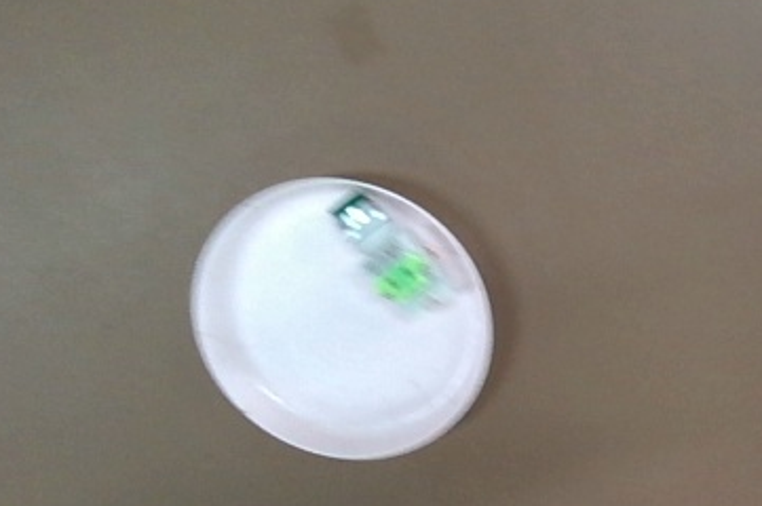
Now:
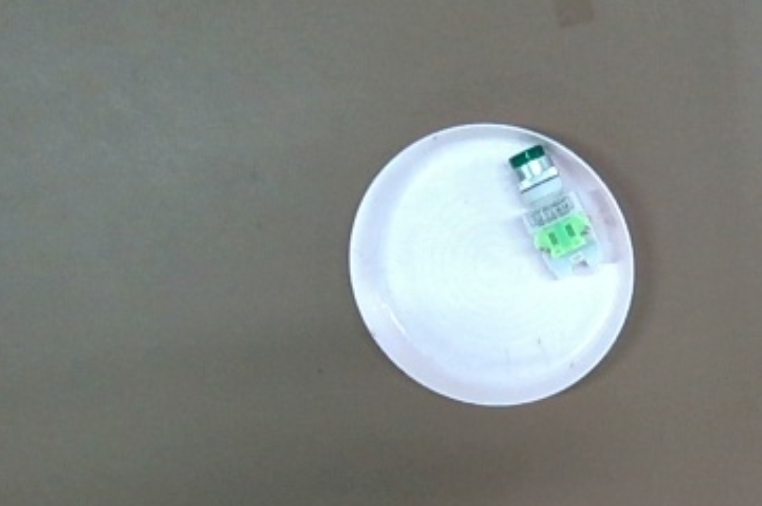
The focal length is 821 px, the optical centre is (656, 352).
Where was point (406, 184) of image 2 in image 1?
[239, 256]
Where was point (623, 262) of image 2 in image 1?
[475, 289]
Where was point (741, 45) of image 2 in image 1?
[542, 42]
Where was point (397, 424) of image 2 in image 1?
[297, 491]
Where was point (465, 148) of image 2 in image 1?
[286, 209]
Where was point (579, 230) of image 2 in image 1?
[417, 270]
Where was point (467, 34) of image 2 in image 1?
[260, 91]
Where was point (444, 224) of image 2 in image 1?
[288, 287]
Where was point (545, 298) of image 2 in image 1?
[408, 340]
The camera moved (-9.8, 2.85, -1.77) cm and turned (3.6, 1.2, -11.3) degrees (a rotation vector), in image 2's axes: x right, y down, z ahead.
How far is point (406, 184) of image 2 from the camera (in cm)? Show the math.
Same point in image 1: (239, 256)
Lens distortion: small
Corrected for the turn = (239, 256) rotated by (-3.6, -1.2, 11.3) degrees = (243, 225)
Disparity in x = 243 − 406 = -163 px
Pixels from centre = 243 − 656 = -413 px
Depth = (focal length × move right − pixels from centre × move ahead) / disparity = (821 × (-9.8) − (-413) × (-1.77)) / (-163) = (-8045.8 − 731.01) / (-163) = -8776.81 / (-163) = 53.8 cm
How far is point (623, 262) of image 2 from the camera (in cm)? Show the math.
Same point in image 1: (475, 289)
Lens distortion: small
Corrected for the turn = (475, 289) rotated by (-3.6, -1.2, 11.3) degrees = (469, 304)
Disparity in x = 469 − 623 = -154 px
Pixels from centre = 469 − 656 = -187 px
Depth = (focal length × move right − pixels from centre × move ahead) / disparity = (821 × (-9.8) − (-187) × (-1.77)) / (-154) = (-8045.8 − 330.99) / (-154) = -8376.79 / (-154) = 54.4 cm
